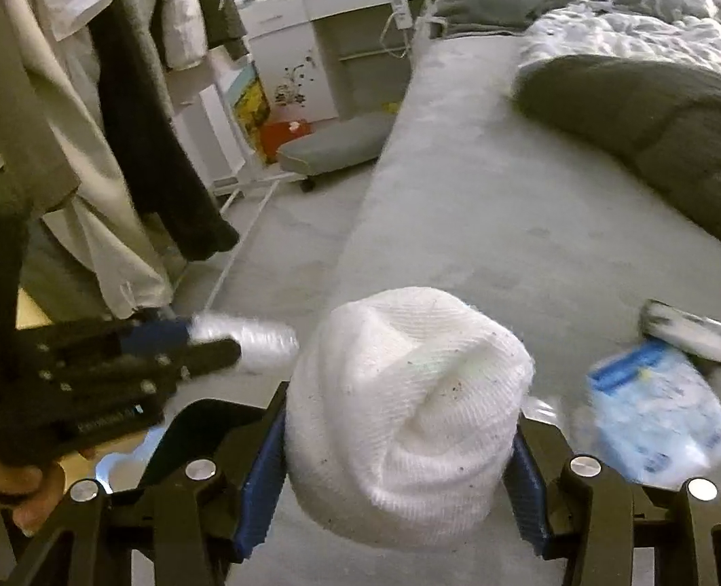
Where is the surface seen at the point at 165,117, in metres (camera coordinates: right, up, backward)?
(-0.318, 0.276, -0.575)

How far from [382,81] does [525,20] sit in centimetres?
89.6

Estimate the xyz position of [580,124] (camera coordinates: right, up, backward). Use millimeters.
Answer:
(235, 181, -377)

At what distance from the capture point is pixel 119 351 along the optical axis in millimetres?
211

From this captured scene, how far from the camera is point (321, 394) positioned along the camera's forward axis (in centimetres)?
9.2

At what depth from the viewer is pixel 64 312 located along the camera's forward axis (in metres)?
0.654

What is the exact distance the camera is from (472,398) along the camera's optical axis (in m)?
0.078

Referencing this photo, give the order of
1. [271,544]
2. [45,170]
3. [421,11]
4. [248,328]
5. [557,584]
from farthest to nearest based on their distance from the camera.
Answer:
1. [421,11]
2. [45,170]
3. [248,328]
4. [271,544]
5. [557,584]

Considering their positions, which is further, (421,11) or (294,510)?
(421,11)

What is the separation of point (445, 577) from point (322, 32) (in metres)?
1.776

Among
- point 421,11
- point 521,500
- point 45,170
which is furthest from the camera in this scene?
point 421,11

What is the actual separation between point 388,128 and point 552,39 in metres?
0.836

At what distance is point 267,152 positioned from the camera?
5.254 ft

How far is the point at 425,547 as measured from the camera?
7.3 cm

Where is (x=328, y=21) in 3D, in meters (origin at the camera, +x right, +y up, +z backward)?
(-0.153, 1.128, -1.474)

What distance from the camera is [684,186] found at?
0.267 m

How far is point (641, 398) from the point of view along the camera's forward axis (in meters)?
0.153

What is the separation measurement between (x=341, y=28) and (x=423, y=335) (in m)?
1.808

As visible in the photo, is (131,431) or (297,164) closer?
(131,431)

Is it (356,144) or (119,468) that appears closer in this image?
(119,468)

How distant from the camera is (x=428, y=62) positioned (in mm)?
779

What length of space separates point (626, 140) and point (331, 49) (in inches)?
61.75

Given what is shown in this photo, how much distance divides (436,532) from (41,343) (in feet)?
0.725
